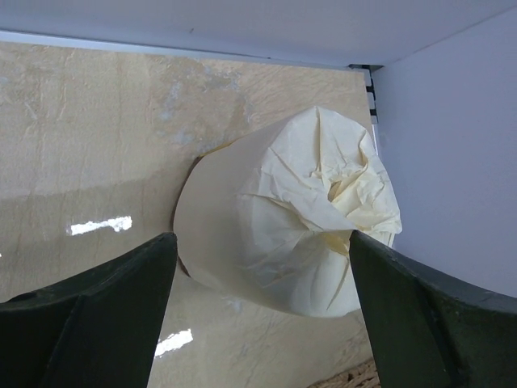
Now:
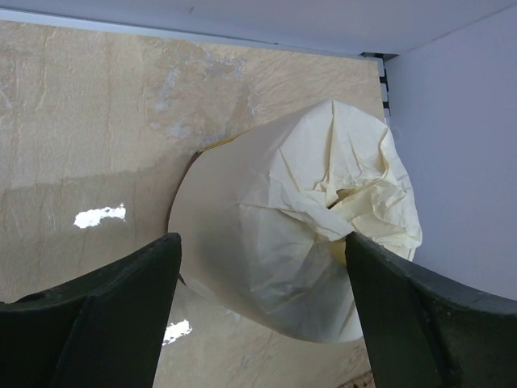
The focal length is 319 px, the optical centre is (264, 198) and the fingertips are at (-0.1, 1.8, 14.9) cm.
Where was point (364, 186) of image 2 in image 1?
[349, 178]
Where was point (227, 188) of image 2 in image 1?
[227, 184]
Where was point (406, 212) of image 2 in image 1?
[388, 200]
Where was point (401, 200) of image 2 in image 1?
[382, 190]
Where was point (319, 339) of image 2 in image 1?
[309, 313]
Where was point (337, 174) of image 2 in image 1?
[327, 164]
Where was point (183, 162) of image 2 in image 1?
[186, 166]
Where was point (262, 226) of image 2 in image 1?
[255, 212]
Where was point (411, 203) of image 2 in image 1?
[390, 192]
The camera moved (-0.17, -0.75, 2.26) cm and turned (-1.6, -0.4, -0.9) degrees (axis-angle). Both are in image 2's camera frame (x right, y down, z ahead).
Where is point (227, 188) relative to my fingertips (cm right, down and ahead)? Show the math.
Same point in image 1: (227, 184)
Lens distortion: small, but there's too little parallax to triangulate reliably
Depth: about 13.1 cm
Right of the camera = (x - centre x) * depth / focal length = (227 - 264) * 13.1 / 319 = -1.5 cm
Down from the camera = (y - centre y) * depth / focal length = (188 - 198) * 13.1 / 319 = -0.4 cm
From the fingertips = (right, down, depth) - fingertips = (-1.5, -0.4, 13.1) - (-0.1, 1.8, 14.9) = (-1.4, -2.2, -1.8) cm
Would closing now pinch that exact spot? no
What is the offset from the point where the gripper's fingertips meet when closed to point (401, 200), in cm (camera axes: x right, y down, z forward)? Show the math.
Same point in image 1: (382, 190)
Lens distortion: too large to triangulate
Depth: about 14.7 cm
Right of the camera = (x - centre x) * depth / focal length = (401 - 264) * 14.7 / 319 = 6.3 cm
Down from the camera = (y - centre y) * depth / focal length = (200 - 198) * 14.7 / 319 = 0.1 cm
From the fingertips = (right, down, depth) - fingertips = (6.3, 0.1, 14.7) - (-0.1, 1.8, 14.9) = (6.4, -1.7, -0.2) cm
Would closing now pinch that exact spot? no
